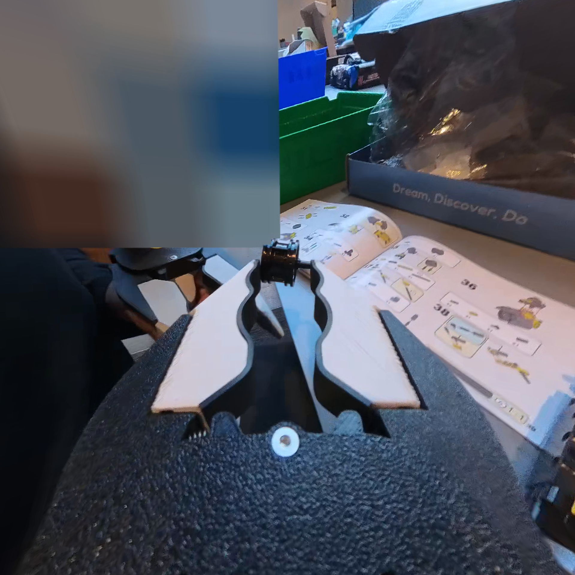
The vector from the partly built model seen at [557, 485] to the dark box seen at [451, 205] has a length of 26.9 centimeters.
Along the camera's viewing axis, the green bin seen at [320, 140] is 37.5 centimeters out.
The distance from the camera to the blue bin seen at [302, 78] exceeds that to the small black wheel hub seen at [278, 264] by 47.5 centimeters.
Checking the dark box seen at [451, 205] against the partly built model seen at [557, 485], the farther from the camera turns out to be the dark box.
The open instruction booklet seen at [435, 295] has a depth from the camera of 22.2 centimeters.
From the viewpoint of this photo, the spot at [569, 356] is 17.3 centimeters away.
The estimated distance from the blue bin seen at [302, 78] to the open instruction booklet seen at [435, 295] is 68.3 centimeters.
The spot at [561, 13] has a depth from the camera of 19.9 centimeters.
